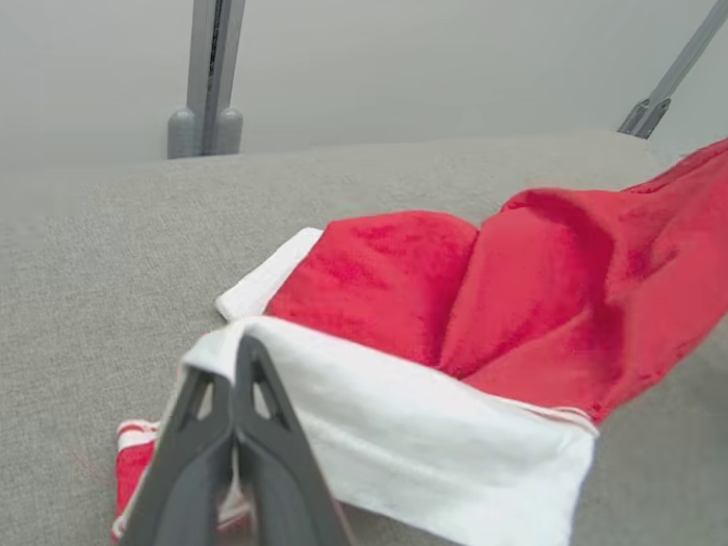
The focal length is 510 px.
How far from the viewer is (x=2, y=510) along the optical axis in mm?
173

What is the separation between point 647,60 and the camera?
112.7 centimetres

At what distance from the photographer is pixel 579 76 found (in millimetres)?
1056

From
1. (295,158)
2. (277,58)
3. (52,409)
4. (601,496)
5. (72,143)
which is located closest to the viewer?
(52,409)

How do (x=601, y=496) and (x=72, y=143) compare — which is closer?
(x=601, y=496)

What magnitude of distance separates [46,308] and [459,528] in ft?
0.756

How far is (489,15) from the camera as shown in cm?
84.6

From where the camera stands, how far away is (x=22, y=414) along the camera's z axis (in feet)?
0.663

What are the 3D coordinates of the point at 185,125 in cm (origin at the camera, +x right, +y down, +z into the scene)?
(-24.7, -20.9, 69.5)

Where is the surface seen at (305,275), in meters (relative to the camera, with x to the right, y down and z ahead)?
(-0.030, 0.001, 0.259)

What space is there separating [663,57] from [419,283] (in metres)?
1.098

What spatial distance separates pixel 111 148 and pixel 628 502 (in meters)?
0.674

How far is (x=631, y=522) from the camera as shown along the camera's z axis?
27.3cm

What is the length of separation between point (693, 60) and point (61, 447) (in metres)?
1.361

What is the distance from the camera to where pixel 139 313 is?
0.263 metres

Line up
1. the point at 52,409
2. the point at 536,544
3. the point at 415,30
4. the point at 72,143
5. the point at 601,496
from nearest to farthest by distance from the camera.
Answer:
the point at 536,544, the point at 52,409, the point at 601,496, the point at 72,143, the point at 415,30

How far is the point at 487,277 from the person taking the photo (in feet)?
0.954

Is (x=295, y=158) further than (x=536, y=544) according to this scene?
Yes

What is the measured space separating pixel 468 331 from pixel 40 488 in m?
0.208

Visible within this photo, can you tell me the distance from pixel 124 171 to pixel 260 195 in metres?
0.109

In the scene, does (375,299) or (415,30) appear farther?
(415,30)

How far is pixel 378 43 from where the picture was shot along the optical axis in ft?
2.550

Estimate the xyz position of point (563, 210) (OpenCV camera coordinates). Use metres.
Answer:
(0.107, -0.034, 0.316)
